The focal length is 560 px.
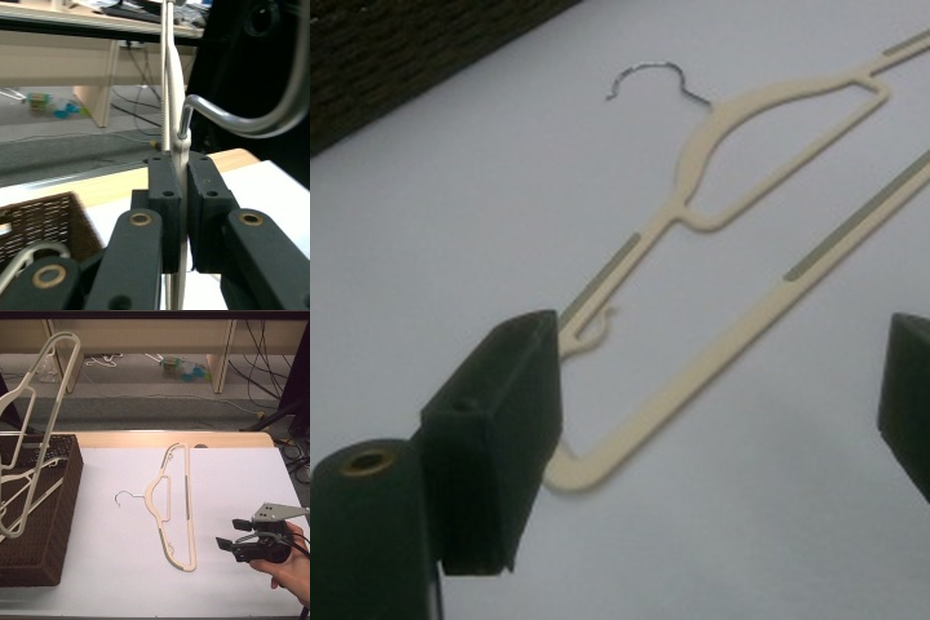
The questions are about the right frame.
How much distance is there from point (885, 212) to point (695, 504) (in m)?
0.169

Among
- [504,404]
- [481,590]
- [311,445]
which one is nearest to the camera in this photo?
[504,404]

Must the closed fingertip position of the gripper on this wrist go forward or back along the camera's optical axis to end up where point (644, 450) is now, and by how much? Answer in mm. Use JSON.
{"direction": "forward", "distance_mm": 113}

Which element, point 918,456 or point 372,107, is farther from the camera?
point 372,107

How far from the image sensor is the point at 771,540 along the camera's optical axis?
0.638 ft

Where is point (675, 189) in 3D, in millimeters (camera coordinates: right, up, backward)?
(31, 65, -305)

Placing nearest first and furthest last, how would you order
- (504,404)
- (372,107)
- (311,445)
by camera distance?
(504,404) < (311,445) < (372,107)

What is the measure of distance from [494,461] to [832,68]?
1.174 ft

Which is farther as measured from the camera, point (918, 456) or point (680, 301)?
point (680, 301)

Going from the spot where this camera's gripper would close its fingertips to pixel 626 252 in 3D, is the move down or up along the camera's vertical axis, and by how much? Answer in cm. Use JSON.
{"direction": "up", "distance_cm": 3.6}

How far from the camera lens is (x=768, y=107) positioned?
332 millimetres

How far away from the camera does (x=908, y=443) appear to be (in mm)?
88

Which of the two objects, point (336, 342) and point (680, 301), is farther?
point (336, 342)

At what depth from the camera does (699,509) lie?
0.676 ft

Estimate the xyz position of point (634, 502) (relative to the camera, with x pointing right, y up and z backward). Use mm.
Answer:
(6, -73, -213)

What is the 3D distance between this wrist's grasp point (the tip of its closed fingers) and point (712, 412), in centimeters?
12.3

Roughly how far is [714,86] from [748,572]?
0.943 ft

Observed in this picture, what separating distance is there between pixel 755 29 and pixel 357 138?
0.284m

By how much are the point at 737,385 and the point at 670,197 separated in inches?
4.70

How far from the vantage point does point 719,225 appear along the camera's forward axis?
285 mm

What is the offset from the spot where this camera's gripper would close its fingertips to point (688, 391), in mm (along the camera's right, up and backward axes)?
(10, -27, -122)

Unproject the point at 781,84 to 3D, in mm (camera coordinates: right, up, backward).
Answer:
(101, 141, -342)

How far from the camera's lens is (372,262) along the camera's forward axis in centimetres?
32.1

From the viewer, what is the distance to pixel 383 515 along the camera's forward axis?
0.196 ft

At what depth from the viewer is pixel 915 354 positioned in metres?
0.087

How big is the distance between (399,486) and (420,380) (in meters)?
0.214

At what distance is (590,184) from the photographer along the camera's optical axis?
0.323 metres
